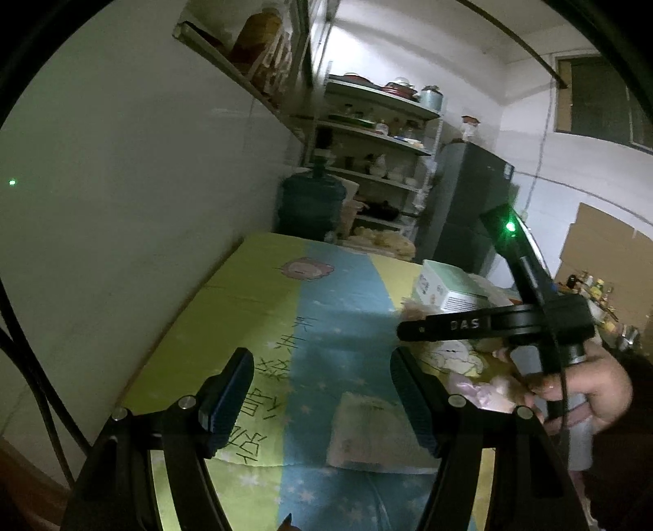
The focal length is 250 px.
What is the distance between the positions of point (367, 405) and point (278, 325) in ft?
0.425

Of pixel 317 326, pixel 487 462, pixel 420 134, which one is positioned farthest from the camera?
pixel 420 134

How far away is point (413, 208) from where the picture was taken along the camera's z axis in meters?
1.999

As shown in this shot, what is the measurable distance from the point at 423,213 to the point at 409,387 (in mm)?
2411

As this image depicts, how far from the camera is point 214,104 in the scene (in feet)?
0.660

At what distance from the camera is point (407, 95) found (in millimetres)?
1539

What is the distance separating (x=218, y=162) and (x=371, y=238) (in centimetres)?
125.8

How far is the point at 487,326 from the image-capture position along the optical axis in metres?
0.133

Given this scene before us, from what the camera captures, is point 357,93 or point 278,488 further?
point 357,93

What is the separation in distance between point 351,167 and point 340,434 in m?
2.084

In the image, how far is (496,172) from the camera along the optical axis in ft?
5.096

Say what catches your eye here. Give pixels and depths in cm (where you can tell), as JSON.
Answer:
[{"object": "grey fridge", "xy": [469, 196], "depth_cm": 170.0}, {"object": "blue water jug", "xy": [312, 204]}, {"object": "folded pale cloth", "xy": [371, 429], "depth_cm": 13.5}, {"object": "pink plush", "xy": [485, 388], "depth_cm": 16.9}, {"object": "sheet", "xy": [265, 294], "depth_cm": 29.7}]

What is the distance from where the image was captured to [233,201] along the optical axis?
37.0 cm

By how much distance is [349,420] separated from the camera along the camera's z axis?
14.2 cm

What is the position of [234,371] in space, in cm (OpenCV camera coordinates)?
(-3.6, 3.5, 9.3)

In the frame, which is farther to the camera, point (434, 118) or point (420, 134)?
point (420, 134)

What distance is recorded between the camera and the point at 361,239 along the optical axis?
1394 mm

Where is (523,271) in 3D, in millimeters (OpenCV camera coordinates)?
(137, -10, 132)
